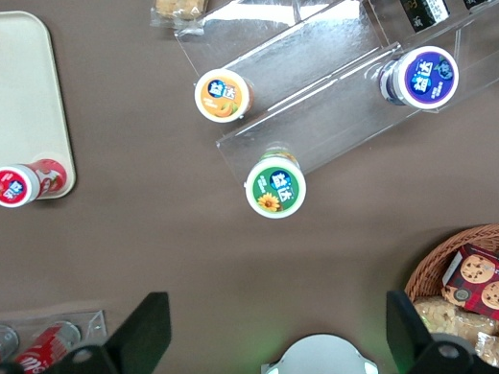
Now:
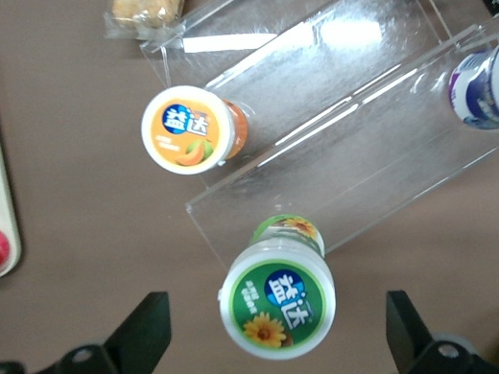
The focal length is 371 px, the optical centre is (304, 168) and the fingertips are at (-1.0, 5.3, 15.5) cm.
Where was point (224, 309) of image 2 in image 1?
[247, 191]
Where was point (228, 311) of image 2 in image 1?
[250, 191]
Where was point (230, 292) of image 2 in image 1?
[251, 181]
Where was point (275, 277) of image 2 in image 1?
[275, 174]
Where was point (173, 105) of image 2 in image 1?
[215, 80]
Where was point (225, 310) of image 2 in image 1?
[248, 191]
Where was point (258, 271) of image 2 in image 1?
[267, 171]
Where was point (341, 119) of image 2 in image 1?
[315, 94]
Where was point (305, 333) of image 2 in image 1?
[289, 204]
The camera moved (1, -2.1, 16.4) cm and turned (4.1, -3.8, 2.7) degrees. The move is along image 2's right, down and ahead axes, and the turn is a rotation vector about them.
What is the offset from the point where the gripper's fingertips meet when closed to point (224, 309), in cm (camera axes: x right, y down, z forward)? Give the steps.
In image 1: (247, 191)
Lens distortion: small
With the camera's turn undone = (247, 191) rotated by (-4.1, 3.8, -2.7) degrees = (273, 220)
Disparity in y = 220 - 309 = -89 px
Pixels from centre = 220 - 168 = 52 px
Depth = (focal length · move down - pixels from centre · move ahead) / disparity = (371 · (-2.1) - 52 · 16.4) / (-89) = (-779.1 - 852.8) / (-89) = -1631.9 / (-89) = 18.3 cm
Right of the camera = (x - centre x) · depth / focal length = (224 - 304) · 18.3 / 371 = -3.9 cm
Down from the camera = (y - centre y) · depth / focal length = (309 - 168) · 18.3 / 371 = 7.0 cm
From the fingertips = (right, down, depth) - fingertips = (-3.9, 7.0, 18.3) - (-1.0, 5.3, 15.5) = (-2.9, 1.7, 2.8) cm
Would closing now pinch that exact spot? no
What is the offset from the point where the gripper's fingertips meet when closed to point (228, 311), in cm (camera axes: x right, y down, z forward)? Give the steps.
In image 1: (250, 191)
Lens distortion: small
With the camera's turn undone = (250, 191) rotated by (-4.1, 3.8, -2.7) degrees = (276, 219)
Disparity in y = 219 - 311 = -92 px
Pixels from centre = 219 - 168 = 51 px
Depth = (focal length · move down - pixels from centre · move ahead) / disparity = (371 · (-2.1) - 51 · 16.4) / (-92) = (-779.1 - 836.4) / (-92) = -1615.5 / (-92) = 17.6 cm
Right of the camera = (x - centre x) · depth / focal length = (228 - 304) · 17.6 / 371 = -3.6 cm
Down from the camera = (y - centre y) · depth / focal length = (311 - 168) · 17.6 / 371 = 6.8 cm
From the fingertips = (right, down, depth) - fingertips = (-3.6, 6.8, 17.6) - (-1.0, 5.3, 15.5) = (-2.6, 1.5, 2.1) cm
Would closing now pinch that exact spot? no
